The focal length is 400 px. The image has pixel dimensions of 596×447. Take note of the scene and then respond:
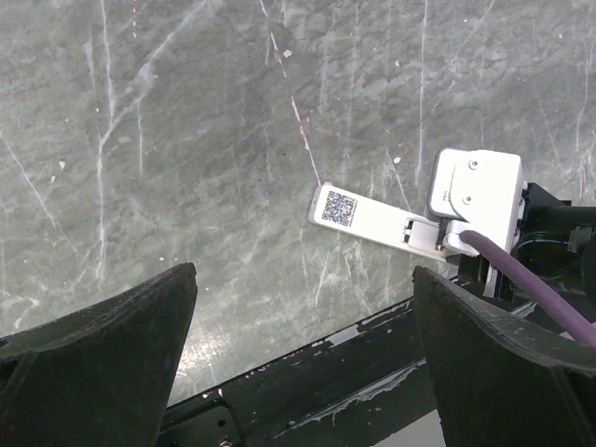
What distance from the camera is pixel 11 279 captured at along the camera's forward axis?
11.99 inches

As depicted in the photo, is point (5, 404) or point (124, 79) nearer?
point (5, 404)

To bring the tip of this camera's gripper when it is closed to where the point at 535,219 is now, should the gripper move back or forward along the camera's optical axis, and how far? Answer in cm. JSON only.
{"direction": "forward", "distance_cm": 10.6}

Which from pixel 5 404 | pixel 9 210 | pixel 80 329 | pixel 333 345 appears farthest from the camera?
pixel 333 345

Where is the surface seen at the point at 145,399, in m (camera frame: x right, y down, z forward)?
(-0.041, 0.048, 0.110)

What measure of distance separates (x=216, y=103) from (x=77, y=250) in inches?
6.31

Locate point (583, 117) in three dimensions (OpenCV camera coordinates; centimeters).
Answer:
(34.1, -12.6, 45.9)

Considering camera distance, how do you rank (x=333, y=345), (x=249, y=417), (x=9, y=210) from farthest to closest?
(x=333, y=345) → (x=249, y=417) → (x=9, y=210)

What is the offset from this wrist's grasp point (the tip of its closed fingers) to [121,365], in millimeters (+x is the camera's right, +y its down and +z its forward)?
(-44, 15, -52)

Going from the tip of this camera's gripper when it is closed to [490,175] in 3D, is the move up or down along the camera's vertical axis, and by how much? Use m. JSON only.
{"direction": "up", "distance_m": 0.045}

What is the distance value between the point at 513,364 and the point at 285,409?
326 mm

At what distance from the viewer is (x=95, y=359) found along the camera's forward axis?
0.283 ft

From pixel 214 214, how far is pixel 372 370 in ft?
0.687

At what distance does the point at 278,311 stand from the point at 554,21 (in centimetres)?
45.0

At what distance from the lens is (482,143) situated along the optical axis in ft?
1.372

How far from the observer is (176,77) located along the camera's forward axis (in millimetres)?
335

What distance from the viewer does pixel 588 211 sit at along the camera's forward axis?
23.7cm

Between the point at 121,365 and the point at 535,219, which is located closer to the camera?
the point at 121,365

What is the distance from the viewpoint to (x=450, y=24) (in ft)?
1.335

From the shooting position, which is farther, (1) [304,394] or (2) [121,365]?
(1) [304,394]

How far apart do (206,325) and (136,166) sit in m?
0.142

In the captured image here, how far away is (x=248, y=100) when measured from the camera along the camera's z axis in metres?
0.351

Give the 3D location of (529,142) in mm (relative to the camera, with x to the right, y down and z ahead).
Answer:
(260, -91, 436)

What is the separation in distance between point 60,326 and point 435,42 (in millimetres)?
420

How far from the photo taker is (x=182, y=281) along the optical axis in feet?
0.446

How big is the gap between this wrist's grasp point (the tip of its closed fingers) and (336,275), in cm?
22.9

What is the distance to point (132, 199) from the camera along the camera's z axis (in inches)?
12.84
